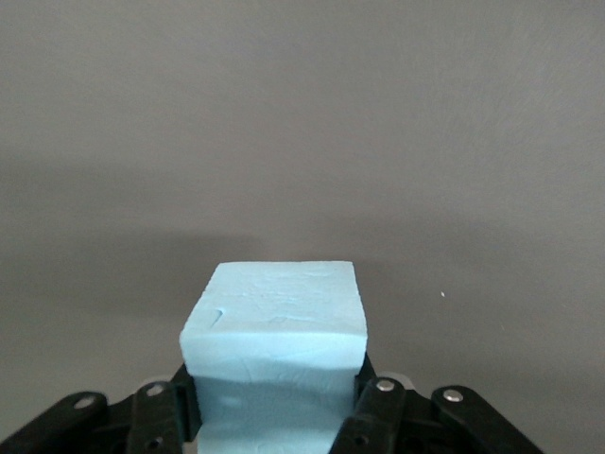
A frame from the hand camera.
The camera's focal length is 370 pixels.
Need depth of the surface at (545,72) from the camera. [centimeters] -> 26.0 centimeters.
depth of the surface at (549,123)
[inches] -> The camera is 10.6 inches from the surface at (549,123).
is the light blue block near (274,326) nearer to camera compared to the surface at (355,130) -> Yes.
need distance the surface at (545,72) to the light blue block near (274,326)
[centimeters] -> Roughly 27.1 centimeters.
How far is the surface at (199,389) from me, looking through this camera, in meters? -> Maybe 0.129 meters.
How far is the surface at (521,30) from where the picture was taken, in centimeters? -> Its depth is about 25.4 centimeters.
